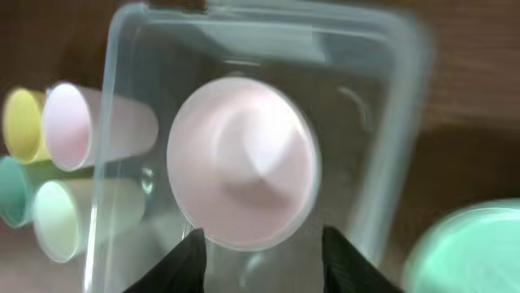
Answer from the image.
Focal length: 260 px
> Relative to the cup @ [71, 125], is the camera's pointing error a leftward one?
no
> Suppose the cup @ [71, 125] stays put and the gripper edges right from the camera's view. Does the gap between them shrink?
no
